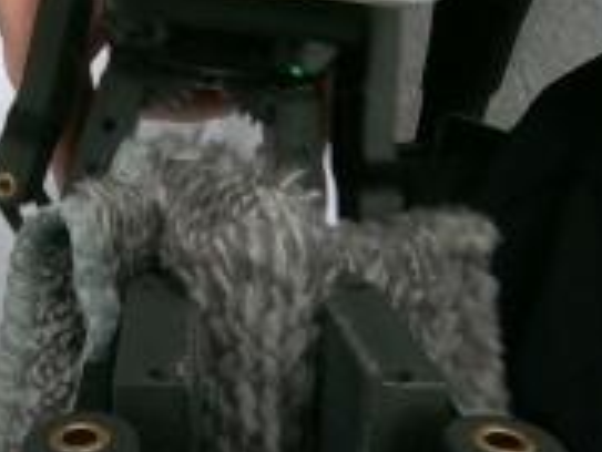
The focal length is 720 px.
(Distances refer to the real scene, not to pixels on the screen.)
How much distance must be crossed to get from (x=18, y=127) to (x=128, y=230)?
0.214 ft

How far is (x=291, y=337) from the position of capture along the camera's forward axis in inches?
3.68

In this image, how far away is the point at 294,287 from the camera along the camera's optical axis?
9.4 centimetres

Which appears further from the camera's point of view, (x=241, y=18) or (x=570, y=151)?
(x=570, y=151)

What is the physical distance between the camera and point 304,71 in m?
0.154

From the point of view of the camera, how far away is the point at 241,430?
0.300 ft

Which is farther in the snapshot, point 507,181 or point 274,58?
point 507,181

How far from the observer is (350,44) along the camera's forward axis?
15.5 cm

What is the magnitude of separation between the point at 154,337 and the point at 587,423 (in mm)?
304

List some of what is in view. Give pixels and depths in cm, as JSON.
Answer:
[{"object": "furry cloth", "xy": [251, 343], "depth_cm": 9.2}]

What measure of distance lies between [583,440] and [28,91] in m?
0.289

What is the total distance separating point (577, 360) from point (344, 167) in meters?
0.231

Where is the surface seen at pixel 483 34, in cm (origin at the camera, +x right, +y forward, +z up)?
(12.0, 52.7, 12.9)

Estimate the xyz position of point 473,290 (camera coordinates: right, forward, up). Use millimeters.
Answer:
(29, 128, -11)

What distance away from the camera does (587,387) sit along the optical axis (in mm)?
348

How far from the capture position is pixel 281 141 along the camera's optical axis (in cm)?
15.9

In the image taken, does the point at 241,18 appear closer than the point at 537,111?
Yes

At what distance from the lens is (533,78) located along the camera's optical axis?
1.244 metres
